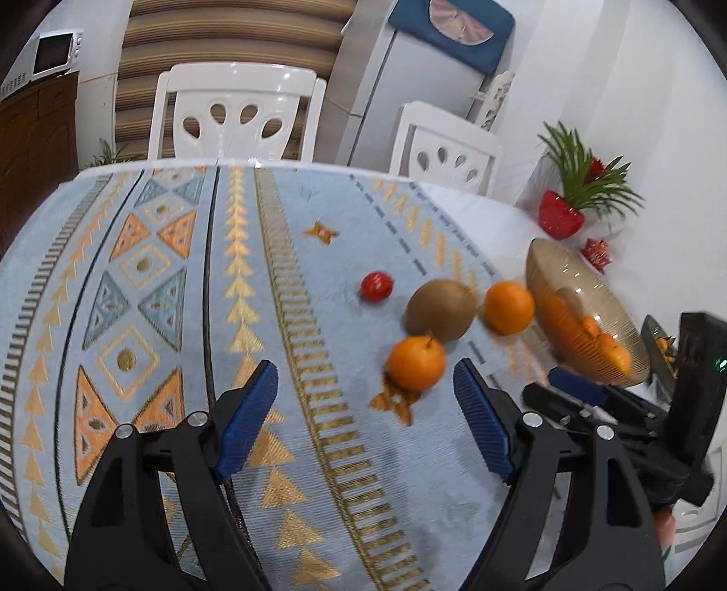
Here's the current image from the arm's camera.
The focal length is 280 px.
<question>which of the red potted plant and the cherry tomato does the camera see from farther away
Answer in JSON.</question>
<answer>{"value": "red potted plant"}</answer>
<question>The orange at pixel (417, 360): how wide (cm)? Answer in JSON.</question>
<answer>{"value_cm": 4.3}</answer>
<question>need width of the cherry tomato
Answer in cm. Answer in JSON.</question>
<answer>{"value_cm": 2.9}</answer>
